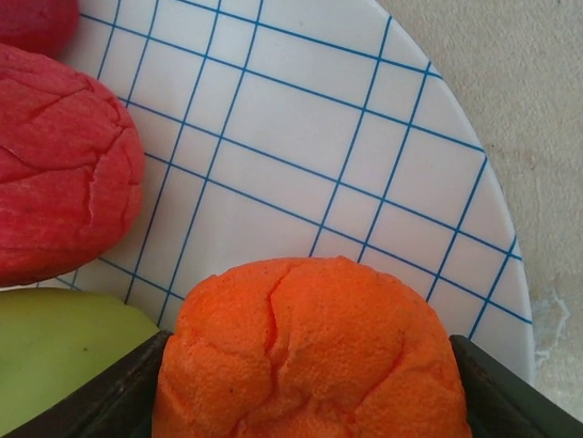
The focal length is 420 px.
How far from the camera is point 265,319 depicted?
7.4cm

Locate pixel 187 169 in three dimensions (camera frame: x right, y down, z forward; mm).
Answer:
(-30, -14, 121)

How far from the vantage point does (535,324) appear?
4.05 inches

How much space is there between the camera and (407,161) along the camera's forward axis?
10.1 cm

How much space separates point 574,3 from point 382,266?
0.078 m

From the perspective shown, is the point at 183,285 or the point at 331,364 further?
the point at 183,285

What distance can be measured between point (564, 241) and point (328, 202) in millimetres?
59

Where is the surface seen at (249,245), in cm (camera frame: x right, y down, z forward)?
(-1.2, 0.7, 11.7)

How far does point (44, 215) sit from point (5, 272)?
1.5cm

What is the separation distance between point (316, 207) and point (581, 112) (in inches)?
2.68

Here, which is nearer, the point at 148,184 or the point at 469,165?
the point at 469,165

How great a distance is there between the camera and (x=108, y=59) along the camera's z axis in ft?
0.412

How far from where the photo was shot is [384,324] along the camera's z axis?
0.073 m

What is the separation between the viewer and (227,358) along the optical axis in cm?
7.2

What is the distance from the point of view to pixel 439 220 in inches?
3.92

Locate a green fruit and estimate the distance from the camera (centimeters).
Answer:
[44, 354], 8.8 centimeters

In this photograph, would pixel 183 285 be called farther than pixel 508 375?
Yes

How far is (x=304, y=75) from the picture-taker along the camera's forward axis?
0.108m
